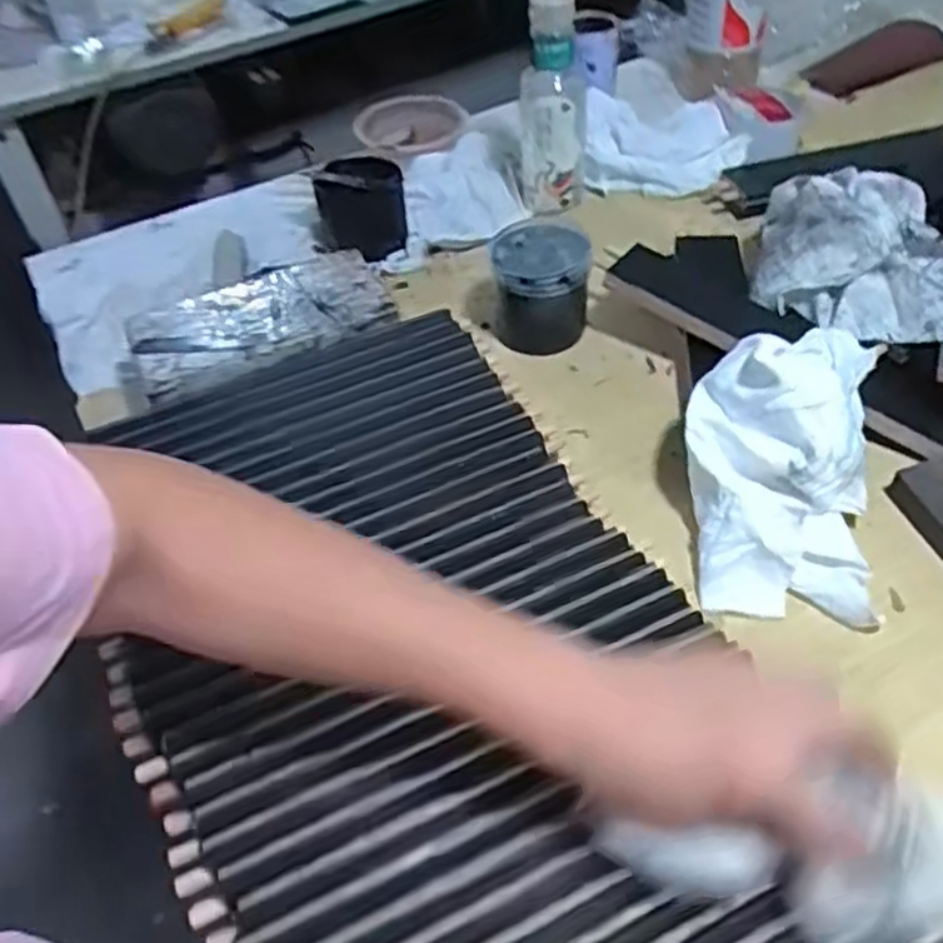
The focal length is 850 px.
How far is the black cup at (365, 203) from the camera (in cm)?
84.8
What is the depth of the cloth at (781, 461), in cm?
55.3
